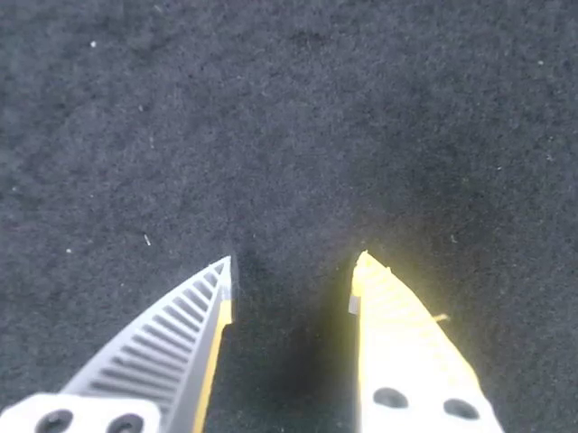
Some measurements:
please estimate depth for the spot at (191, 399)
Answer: Around 77 millimeters
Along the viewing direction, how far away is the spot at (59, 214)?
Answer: Around 112 millimeters
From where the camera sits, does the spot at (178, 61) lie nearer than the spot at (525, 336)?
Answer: Yes
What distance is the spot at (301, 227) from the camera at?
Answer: Around 122 millimeters
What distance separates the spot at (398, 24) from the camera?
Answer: Around 114 millimeters
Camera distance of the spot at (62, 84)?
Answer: Around 105 millimeters
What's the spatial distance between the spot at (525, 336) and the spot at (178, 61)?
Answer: Around 143 millimeters
